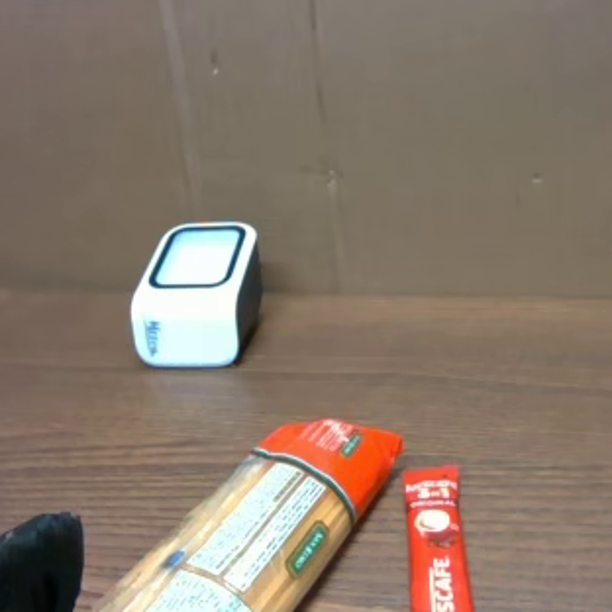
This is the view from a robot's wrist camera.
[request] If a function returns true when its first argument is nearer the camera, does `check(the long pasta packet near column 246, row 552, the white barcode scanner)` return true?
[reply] Yes
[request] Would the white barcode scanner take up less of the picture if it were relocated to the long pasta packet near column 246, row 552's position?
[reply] No
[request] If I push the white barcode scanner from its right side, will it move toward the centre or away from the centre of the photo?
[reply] Away from the centre
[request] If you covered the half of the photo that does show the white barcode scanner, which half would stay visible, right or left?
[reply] Right
